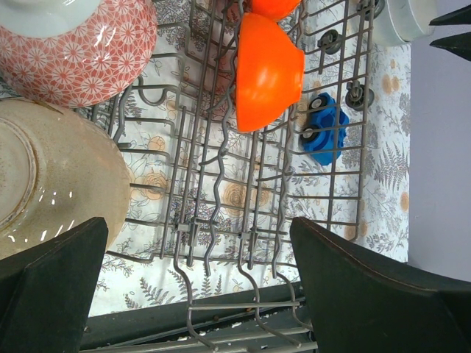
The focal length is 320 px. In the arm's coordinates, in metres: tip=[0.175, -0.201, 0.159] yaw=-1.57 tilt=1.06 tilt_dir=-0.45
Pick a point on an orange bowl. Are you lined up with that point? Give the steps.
Orange bowl: pixel (271, 60)
Where the gripper would land if lowered vertically: (130, 210)
Offset right in the image ≈ 0.117 m
Offset up in the image ≈ 0.124 m
Image right, in the arm's axes = (cos(yaw), sin(yaw)) = (cos(-1.57), sin(-1.57)) = (0.001, -1.000)
Image up, in the arm's axes = (-sin(yaw), cos(yaw)) = (1.000, 0.001)
Move = offset right * image right + offset up * image up = 0.117 * (0.001, -1.000) + 0.124 * (1.000, 0.001) = (0.124, -0.117) m
New position = tip + move = (0.175, -0.201) + (0.124, -0.117) = (0.299, -0.318) m
Length of the move = sqrt(0.124^2 + (-0.117)^2) = 0.170 m
Lined up (within 0.02 m)? 0.170 >= 0.02, so no
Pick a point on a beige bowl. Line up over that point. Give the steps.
Beige bowl: pixel (20, 172)
Where the gripper would land if lowered vertically: (130, 210)
Offset right in the image ≈ -0.068 m
Offset up in the image ≈ 0.022 m
Image right, in the arm's axes = (cos(yaw), sin(yaw)) = (cos(-1.57), sin(-1.57)) = (0.001, -1.000)
Image up, in the arm's axes = (-sin(yaw), cos(yaw)) = (1.000, 0.001)
Move = offset right * image right + offset up * image up = -0.068 * (0.001, -1.000) + 0.022 * (1.000, 0.001) = (0.022, 0.068) m
New position = tip + move = (0.175, -0.201) + (0.022, 0.068) = (0.197, -0.133) m
Length of the move = sqrt(0.022^2 + 0.068^2) = 0.071 m
Lined up already (within 0.02 m)? 0.071 >= 0.02, so no
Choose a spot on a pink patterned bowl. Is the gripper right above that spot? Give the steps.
Pink patterned bowl: pixel (69, 47)
Where the gripper would land if lowered vertically: (130, 210)
Offset right in the image ≈ -0.043 m
Offset up in the image ≈ 0.095 m
Image right, in the arm's axes = (cos(yaw), sin(yaw)) = (cos(-1.57), sin(-1.57)) = (0.001, -1.000)
Image up, in the arm's axes = (-sin(yaw), cos(yaw)) = (1.000, 0.001)
Move = offset right * image right + offset up * image up = -0.043 * (0.001, -1.000) + 0.095 * (1.000, 0.001) = (0.095, 0.043) m
New position = tip + move = (0.175, -0.201) + (0.095, 0.043) = (0.270, -0.158) m
Length of the move = sqrt(0.095^2 + 0.043^2) = 0.104 m
Lined up (within 0.02 m)? 0.104 >= 0.02, so no
